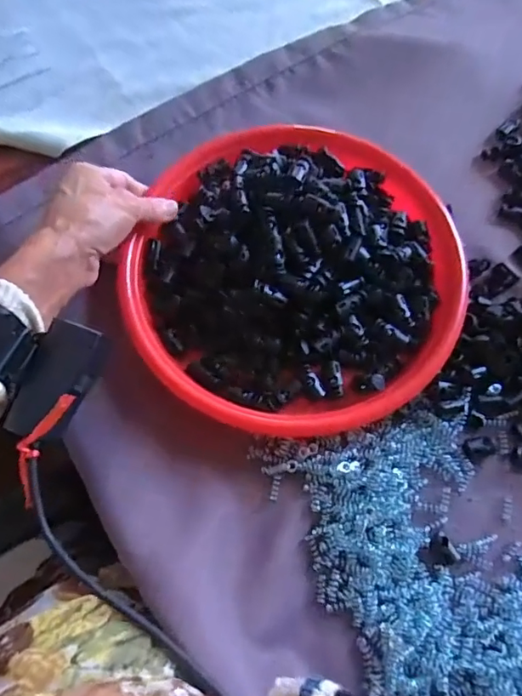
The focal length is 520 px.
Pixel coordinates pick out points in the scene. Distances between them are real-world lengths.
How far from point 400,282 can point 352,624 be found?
23.2cm

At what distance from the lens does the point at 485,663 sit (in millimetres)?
312

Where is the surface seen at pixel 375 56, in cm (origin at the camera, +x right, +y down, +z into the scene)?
(10.8, -27.5, 49.1)

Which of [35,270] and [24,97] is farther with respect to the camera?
[24,97]

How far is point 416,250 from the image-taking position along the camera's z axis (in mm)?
401

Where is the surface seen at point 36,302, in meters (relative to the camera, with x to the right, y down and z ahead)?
(-0.137, -0.028, 0.316)

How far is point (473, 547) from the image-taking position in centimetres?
34.4

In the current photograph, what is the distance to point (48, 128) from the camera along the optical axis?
18.56 inches

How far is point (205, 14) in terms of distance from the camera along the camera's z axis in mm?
519

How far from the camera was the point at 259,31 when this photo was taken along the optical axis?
1.666 feet

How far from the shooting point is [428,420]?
1.199ft

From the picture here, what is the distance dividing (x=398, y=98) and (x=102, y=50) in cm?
28.9

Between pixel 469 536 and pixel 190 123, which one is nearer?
pixel 469 536

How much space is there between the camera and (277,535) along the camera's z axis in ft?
1.146

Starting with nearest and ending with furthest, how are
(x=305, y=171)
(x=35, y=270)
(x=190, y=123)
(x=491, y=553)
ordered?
1. (x=35, y=270)
2. (x=491, y=553)
3. (x=305, y=171)
4. (x=190, y=123)

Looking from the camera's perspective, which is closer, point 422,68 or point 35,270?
point 35,270

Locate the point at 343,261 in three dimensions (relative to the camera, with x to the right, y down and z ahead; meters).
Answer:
(0.060, -0.063, 0.377)

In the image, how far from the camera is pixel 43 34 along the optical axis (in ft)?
1.671

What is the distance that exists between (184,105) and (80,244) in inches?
8.71

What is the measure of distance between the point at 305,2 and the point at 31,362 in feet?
1.503

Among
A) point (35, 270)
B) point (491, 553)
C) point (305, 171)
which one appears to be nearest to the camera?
point (35, 270)

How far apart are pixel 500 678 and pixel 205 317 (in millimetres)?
297
